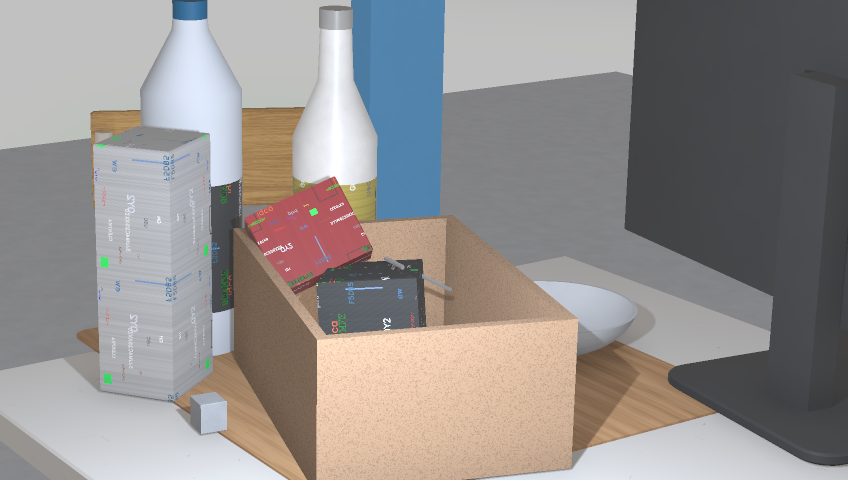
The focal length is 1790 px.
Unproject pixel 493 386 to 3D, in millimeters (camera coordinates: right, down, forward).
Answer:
(51, 109, 1326)

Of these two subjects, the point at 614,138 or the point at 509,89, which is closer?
the point at 614,138

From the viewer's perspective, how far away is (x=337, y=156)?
5.159ft

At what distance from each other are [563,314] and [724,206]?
0.976ft

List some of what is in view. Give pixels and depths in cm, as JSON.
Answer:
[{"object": "box", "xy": [371, 297], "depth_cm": 140.7}]

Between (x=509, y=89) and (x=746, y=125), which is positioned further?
(x=509, y=89)

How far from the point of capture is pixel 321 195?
1.513 metres

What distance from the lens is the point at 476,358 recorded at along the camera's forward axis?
4.315 ft

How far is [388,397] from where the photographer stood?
130.3cm

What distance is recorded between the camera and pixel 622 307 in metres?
1.651

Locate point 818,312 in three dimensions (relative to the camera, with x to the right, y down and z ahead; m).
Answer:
(0.317, 0.058, 1.439)

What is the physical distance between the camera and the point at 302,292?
1574 millimetres

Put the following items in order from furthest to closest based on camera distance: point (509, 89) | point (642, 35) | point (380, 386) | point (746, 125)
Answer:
point (509, 89), point (642, 35), point (746, 125), point (380, 386)

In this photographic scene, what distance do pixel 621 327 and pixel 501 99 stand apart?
5696 millimetres

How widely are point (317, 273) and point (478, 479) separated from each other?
0.249 meters

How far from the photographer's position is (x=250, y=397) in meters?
1.493

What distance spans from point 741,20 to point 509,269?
302mm

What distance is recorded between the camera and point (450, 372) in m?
1.312
